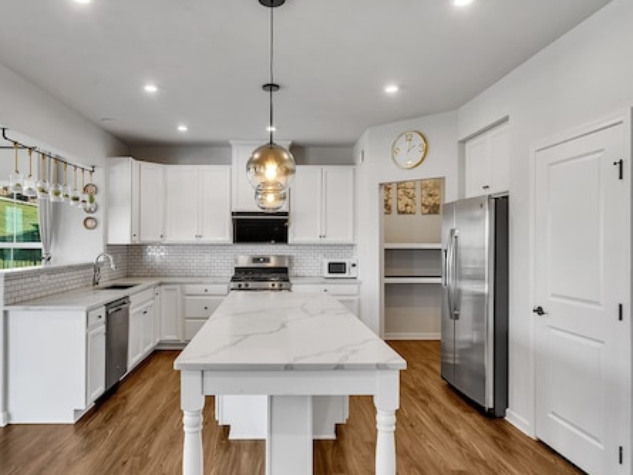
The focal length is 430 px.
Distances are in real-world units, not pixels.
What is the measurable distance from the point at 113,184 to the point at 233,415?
3471 mm

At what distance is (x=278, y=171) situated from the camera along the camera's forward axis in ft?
8.43

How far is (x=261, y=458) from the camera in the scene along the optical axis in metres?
2.68

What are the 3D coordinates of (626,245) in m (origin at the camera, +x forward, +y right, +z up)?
(2.38, 1.61, -0.04)

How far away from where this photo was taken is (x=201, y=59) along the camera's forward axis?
3.07m

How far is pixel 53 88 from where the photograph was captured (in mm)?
3557

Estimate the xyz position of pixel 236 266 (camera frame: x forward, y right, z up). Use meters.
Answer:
(5.89, -1.13, -0.41)

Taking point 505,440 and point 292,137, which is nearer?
point 505,440

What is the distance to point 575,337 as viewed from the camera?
109 inches

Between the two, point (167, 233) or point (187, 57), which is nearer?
point (187, 57)

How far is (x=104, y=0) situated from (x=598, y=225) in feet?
9.99

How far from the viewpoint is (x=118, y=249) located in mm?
5410

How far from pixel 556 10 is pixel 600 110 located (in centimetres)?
62

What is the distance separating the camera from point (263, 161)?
2559 millimetres

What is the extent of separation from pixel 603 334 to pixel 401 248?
3.49 metres

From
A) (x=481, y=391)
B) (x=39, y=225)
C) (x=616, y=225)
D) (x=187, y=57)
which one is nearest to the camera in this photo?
(x=616, y=225)

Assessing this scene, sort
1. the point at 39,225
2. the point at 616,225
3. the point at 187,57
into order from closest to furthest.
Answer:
the point at 616,225
the point at 187,57
the point at 39,225

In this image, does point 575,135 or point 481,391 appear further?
point 481,391

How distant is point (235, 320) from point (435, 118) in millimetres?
3211

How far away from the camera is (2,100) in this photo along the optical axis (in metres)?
3.02

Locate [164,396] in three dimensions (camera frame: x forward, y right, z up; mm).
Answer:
(3710, -1377, -1427)

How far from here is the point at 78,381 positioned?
3.14 m

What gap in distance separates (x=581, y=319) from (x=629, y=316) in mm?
356
